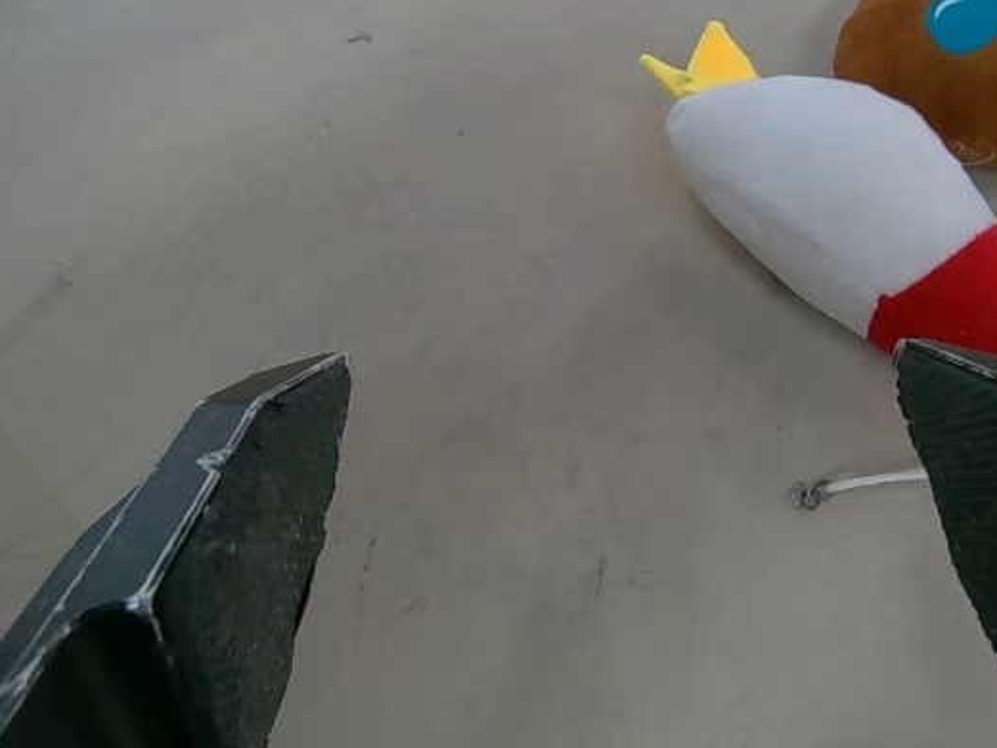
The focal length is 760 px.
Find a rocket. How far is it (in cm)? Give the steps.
Position in the image: (839, 211)
Endpoints: (776, 276), (927, 126)
Apparent span = √((927 − 776)² + (276 − 126)²) = 213 px
Actual span ≈ 5.3 cm
Depth = focal length × actual span / apparent span = 760 × 5.3 / 213 = 18.9 cm
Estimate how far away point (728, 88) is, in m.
0.20
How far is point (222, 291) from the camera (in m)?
0.20
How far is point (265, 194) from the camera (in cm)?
22.4
